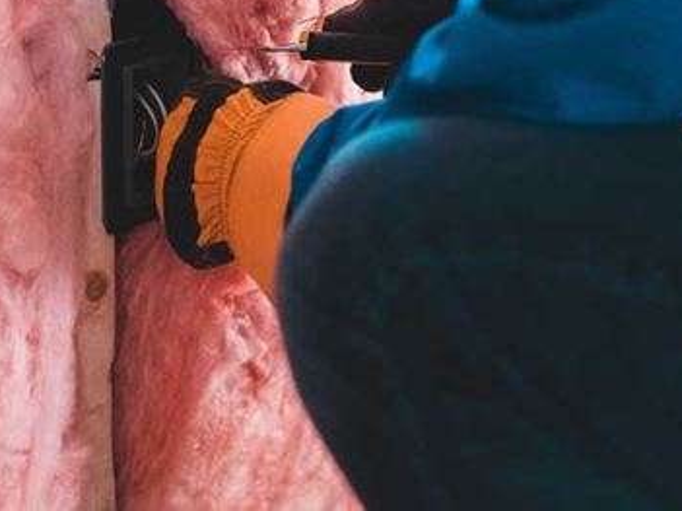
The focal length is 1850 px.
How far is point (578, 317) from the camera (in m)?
0.797
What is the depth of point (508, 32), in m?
0.813
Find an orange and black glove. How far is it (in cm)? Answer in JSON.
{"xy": [232, 171], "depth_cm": 110.6}
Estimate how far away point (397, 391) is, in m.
0.829
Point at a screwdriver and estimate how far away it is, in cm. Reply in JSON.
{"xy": [350, 47], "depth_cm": 108.9}
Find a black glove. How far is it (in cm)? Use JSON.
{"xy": [407, 4], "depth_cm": 108.9}
